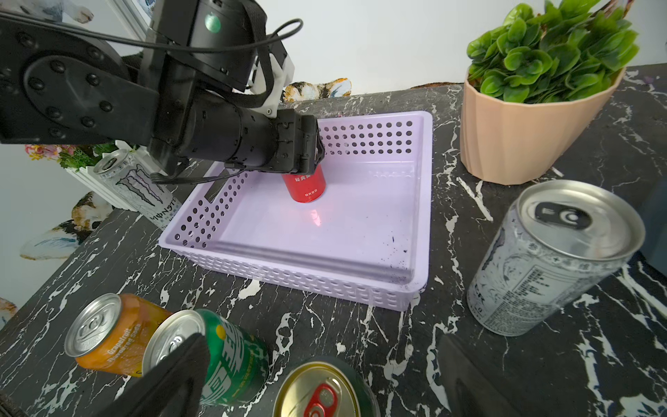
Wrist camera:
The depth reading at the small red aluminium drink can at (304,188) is 37.4 centimetres.
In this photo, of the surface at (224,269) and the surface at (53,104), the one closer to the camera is the surface at (53,104).
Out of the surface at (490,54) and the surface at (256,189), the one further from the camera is the surface at (256,189).
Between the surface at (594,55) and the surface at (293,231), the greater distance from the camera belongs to the surface at (293,231).
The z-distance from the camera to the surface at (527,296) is 16.4 centimetres.
